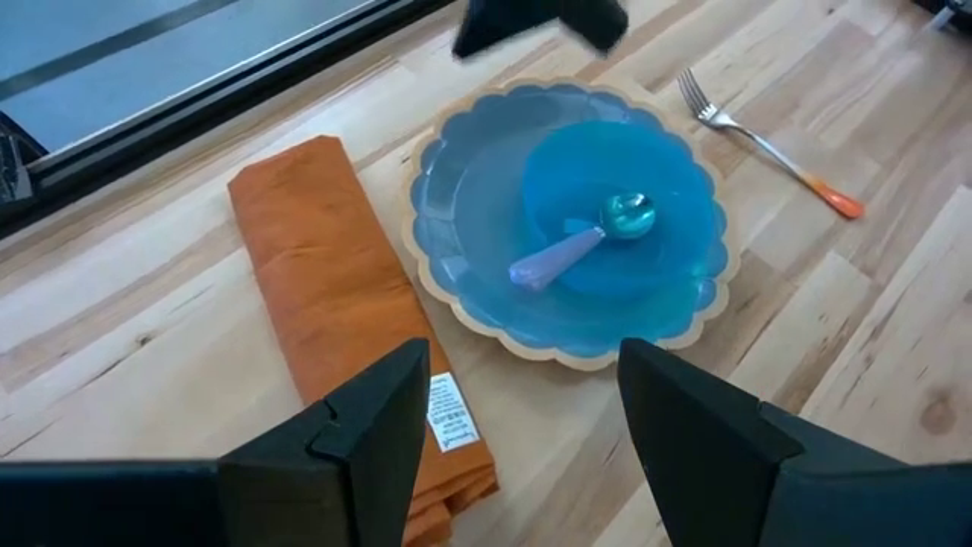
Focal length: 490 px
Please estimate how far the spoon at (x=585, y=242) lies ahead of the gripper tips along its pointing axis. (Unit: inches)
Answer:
Approx. 8.8 in
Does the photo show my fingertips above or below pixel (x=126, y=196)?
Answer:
Below
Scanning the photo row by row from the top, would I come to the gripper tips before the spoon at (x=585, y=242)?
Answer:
No
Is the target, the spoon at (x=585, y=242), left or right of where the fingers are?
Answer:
Right
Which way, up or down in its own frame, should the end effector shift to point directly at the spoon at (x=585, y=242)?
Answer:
Down
